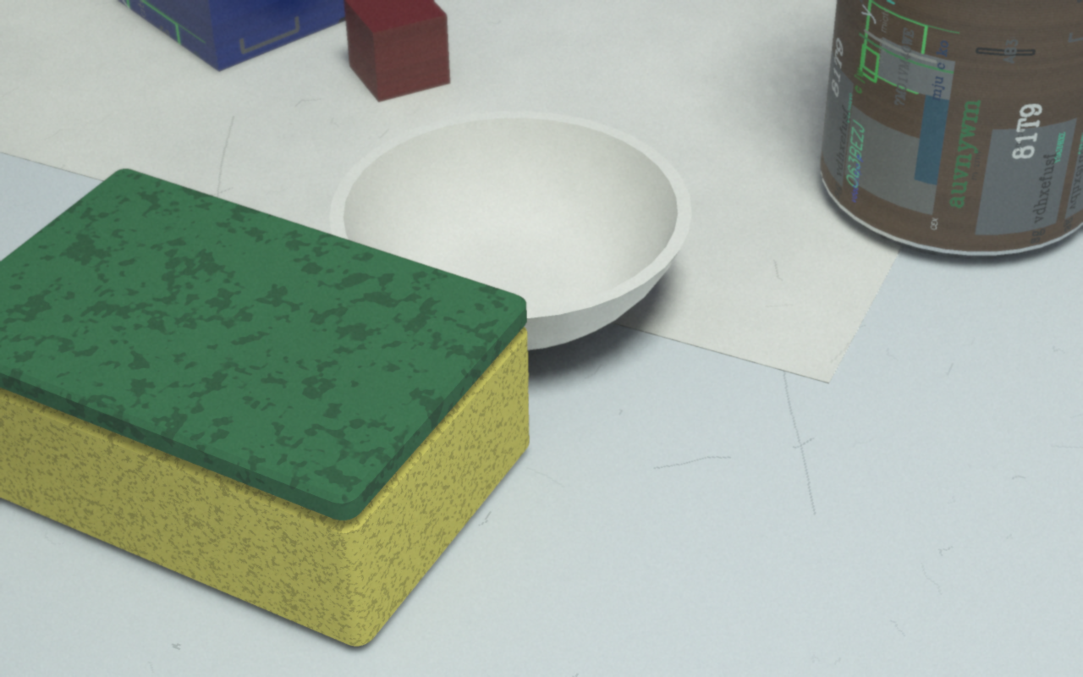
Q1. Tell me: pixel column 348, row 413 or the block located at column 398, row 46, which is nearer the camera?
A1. Pixel column 348, row 413.

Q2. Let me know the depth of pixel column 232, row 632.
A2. Roughly 13.3 inches.

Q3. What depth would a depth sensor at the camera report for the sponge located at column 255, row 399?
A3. Roughly 12.9 inches.

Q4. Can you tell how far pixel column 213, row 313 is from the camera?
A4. Roughly 13.7 inches.

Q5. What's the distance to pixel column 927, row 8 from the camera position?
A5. Roughly 15.2 inches.

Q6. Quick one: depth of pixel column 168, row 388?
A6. Roughly 13.1 inches.

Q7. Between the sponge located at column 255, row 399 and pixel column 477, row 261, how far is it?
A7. Roughly 3.9 inches.

